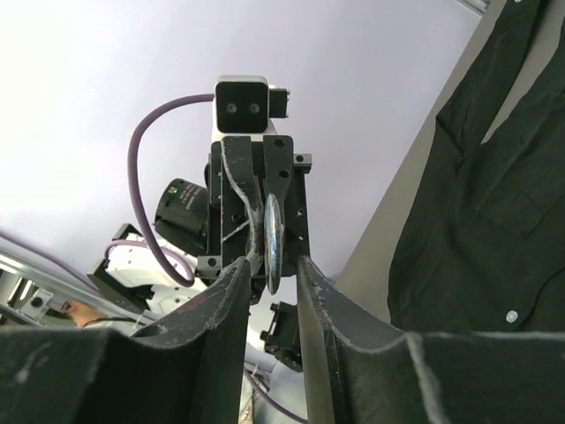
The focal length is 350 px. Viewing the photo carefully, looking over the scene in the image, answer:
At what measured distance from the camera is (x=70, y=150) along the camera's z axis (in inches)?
30.74

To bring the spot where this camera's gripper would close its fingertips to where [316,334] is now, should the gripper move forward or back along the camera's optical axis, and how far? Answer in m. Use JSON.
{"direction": "back", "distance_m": 0.069}

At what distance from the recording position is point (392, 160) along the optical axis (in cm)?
82.7

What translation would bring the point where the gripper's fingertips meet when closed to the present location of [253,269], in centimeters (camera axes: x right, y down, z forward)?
(-1.4, 1.3, 6.0)

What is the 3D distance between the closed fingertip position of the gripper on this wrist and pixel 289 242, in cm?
8.7

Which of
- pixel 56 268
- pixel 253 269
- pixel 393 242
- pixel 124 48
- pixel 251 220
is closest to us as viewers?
pixel 251 220

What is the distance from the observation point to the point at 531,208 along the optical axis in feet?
1.196

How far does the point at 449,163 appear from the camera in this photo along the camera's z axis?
544 millimetres

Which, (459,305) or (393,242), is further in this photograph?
(393,242)

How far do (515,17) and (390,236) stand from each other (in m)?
0.407

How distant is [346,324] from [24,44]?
95.1cm

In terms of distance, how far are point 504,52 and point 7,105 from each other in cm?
98.2

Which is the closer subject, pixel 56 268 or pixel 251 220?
pixel 251 220

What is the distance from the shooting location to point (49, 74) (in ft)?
2.453

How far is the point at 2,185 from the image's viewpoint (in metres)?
0.788

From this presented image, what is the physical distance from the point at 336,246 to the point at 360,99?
1.164 feet

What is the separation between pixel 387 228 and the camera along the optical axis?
670 mm

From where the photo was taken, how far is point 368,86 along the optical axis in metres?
0.792

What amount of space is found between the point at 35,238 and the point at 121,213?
216 millimetres

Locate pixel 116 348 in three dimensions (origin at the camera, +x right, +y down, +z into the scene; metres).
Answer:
(-0.016, 0.013, 0.034)

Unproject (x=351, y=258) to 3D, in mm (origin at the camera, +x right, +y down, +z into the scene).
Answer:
(153, 96, 766)

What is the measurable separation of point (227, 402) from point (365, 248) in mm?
664

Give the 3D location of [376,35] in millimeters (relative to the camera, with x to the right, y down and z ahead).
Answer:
(212, -403, 773)

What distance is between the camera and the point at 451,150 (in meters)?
0.562

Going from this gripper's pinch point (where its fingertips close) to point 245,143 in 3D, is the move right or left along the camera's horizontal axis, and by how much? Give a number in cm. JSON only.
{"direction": "left", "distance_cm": 2.3}

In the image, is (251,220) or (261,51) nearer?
(251,220)

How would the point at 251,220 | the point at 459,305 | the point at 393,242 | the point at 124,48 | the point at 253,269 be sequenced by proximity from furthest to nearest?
the point at 124,48 > the point at 393,242 > the point at 459,305 > the point at 253,269 > the point at 251,220
